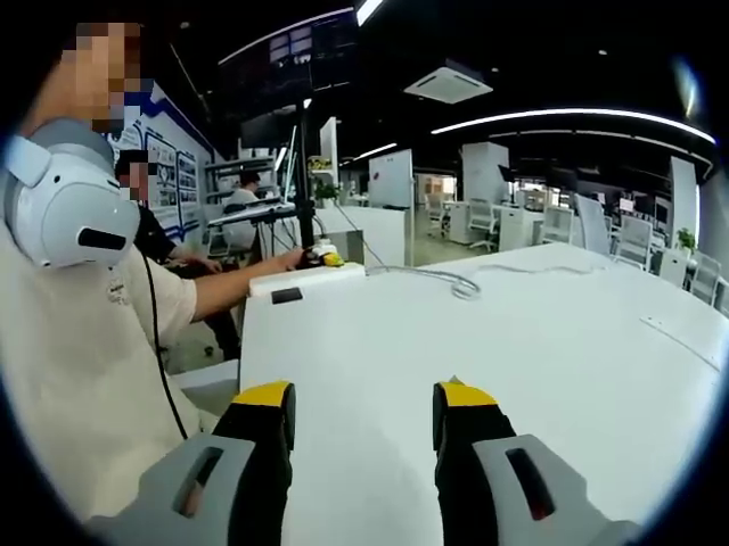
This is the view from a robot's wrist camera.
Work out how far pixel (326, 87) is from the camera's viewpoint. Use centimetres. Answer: 57.3 centimeters
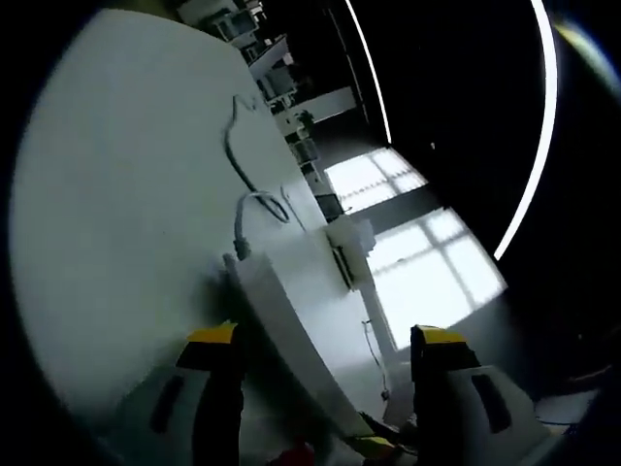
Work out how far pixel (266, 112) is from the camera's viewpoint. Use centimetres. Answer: 68.1 centimeters
